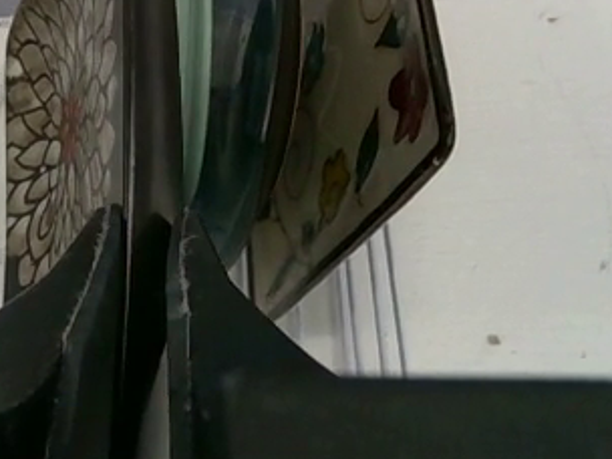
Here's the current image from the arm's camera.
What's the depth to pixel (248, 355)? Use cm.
approximately 8.5 centimeters
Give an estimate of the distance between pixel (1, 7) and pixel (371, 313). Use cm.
approximately 30.8 centimeters
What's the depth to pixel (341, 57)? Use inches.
approximately 13.5 inches
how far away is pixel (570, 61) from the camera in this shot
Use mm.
approximately 496 millimeters
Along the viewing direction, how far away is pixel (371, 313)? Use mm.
approximately 442 millimeters
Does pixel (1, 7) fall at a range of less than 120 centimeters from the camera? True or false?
true
